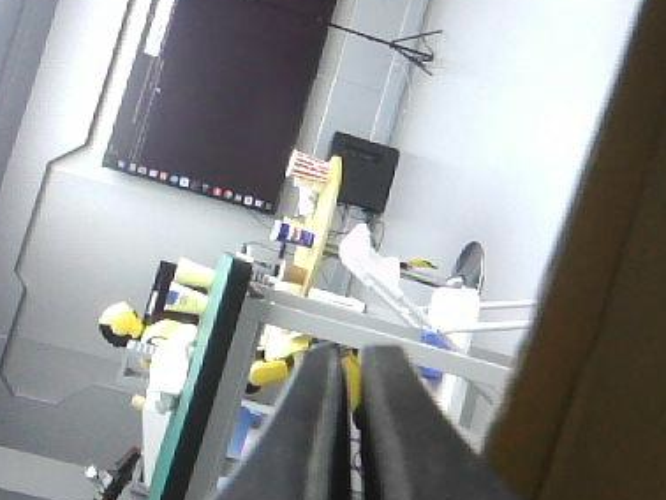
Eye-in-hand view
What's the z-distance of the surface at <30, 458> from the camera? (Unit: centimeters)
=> About 447.6 cm
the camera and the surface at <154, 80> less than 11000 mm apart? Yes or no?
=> Yes
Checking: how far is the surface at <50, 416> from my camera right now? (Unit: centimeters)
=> About 449.5 cm
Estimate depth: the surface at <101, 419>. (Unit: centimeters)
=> About 453.3 cm
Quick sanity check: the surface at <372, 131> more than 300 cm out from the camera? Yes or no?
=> Yes
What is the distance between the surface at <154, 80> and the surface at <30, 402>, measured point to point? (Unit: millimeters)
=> About 1736 mm
